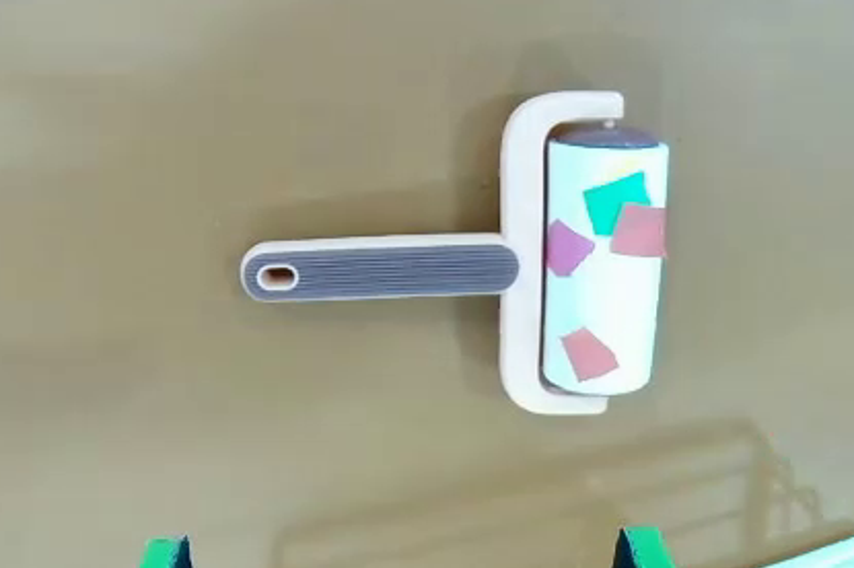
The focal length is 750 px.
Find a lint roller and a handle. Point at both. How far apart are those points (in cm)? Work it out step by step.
Lint roller: pixel (575, 256), depth ≈ 27.7 cm
Handle: pixel (324, 270), depth ≈ 29.2 cm
Offset across the image ≈ 9.7 cm
Depth offset = 29.2 − 27.7 = 1.5 cm
Distance = √(offset across the image² + depth offset²) = √(9.7² + 1.5²) = 9.8 cm
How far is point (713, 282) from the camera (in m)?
0.330
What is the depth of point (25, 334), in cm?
31.2
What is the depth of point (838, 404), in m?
0.361
